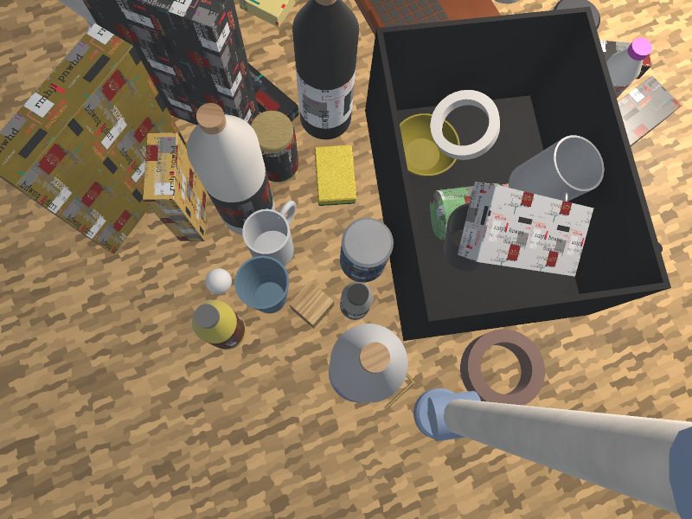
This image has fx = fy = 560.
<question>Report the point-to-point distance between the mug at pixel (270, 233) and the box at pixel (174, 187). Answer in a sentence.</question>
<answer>Going straight from the mug at pixel (270, 233) to the box at pixel (174, 187) covers 21.4 centimetres.</answer>
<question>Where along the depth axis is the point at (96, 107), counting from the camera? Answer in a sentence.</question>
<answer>In camera coordinates, the point at (96, 107) has a depth of 65.1 centimetres.</answer>
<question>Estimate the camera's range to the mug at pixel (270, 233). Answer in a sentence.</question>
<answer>From the look of it, the mug at pixel (270, 233) is 89.8 centimetres from the camera.</answer>
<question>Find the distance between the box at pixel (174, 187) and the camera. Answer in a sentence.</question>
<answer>From where the picture was taken, the box at pixel (174, 187) is about 71.4 centimetres away.</answer>
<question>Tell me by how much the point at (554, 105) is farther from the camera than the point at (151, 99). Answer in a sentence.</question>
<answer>The depth gap between the point at (151, 99) and the farther point at (554, 105) is 15.0 centimetres.</answer>
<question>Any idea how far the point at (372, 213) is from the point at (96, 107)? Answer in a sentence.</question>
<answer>The distance from the point at (372, 213) to the point at (96, 107) is 43.9 centimetres.</answer>
